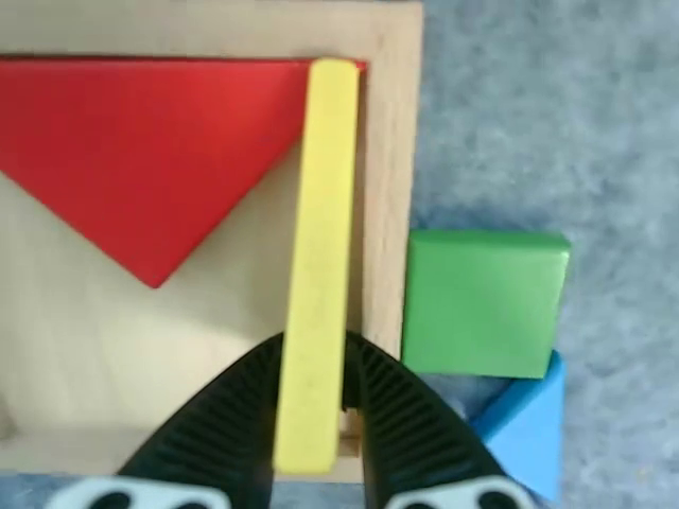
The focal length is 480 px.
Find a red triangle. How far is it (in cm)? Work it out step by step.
Pixel: (140, 151)
Edges: (152, 285), (154, 60)
Apparent span = sqrt((154 - 152)^2 + (285 - 60)^2) = 225 px
Physical span ≈ 4.7 cm
Distance from the camera = focal length * physical span / apparent span = 480 * 4.7 / 225 = 10.0 cm
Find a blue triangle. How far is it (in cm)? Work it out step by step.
Pixel: (520, 426)
Edges: (472, 422), (560, 426)
Apparent span = sqrt((560 - 472)^2 + (426 - 422)^2) = 88 px
Physical span ≈ 2.2 cm
Distance from the camera = focal length * physical span / apparent span = 480 * 2.2 / 88 = 12.0 cm
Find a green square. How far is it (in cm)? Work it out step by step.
Pixel: (482, 288)
Edges: (405, 299), (558, 306)
Apparent span = sqrt((558 - 405)^2 + (306 - 299)^2) = 153 px
Physical span ≈ 3.4 cm
Distance from the camera = focal length * physical span / apparent span = 480 * 3.4 / 153 = 10.7 cm
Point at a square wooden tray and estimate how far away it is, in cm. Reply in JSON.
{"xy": [104, 352], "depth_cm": 12.5}
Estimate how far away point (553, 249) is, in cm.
10.1
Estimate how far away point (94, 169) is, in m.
0.097
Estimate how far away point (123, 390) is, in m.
0.130
